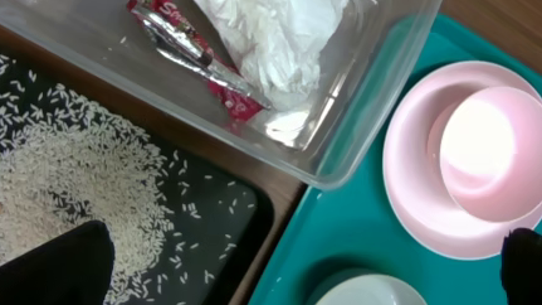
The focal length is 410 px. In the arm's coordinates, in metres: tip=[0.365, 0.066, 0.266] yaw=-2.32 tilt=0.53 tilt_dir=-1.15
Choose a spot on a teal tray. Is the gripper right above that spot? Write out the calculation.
Teal tray: at (346, 235)
Spot straight below the gripper: (248, 158)
Offset right in the picture ≈ 0.097 m
Offset up in the picture ≈ -0.083 m
Picture right, in the arm's axes = (cos(yaw), sin(yaw)) = (cos(-2.32), sin(-2.32)) = (-0.681, -0.732)
Picture up, in the arm's axes = (-sin(yaw), cos(yaw)) = (0.732, -0.681)
Move = offset right × picture right + offset up × picture up = 0.097 × (-0.681, -0.732) + (-0.083) × (0.732, -0.681) = (-0.127, -0.014) m
Goal = tip + move = (0.365, 0.066) + (-0.127, -0.014) = (0.238, 0.052) m
Length of the move = √((-0.127)² + (-0.014)²) = 0.128 m
Lined up (within 0.02 m)? 0.128 ≥ 0.02, so no
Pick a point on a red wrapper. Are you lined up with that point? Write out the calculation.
Red wrapper: at (242, 106)
Spot straight below the gripper: (248, 158)
Offset right in the picture ≈ 0.000 m
Offset up in the picture ≈ 0.034 m
Picture right, in the arm's axes = (cos(yaw), sin(yaw)) = (cos(-2.32), sin(-2.32)) = (-0.681, -0.732)
Picture up, in the arm's axes = (-sin(yaw), cos(yaw)) = (0.732, -0.681)
Move = offset right × picture right + offset up × picture up = 0.000 × (-0.681, -0.732) + 0.034 × (0.732, -0.681) = (0.025, -0.023) m
Goal = tip + move = (0.365, 0.066) + (0.025, -0.023) = (0.390, 0.043) m
Length of the move = √(0.025² + (-0.023)²) = 0.034 m
Lined up (within 0.02 m)? 0.034 ≥ 0.02, so no
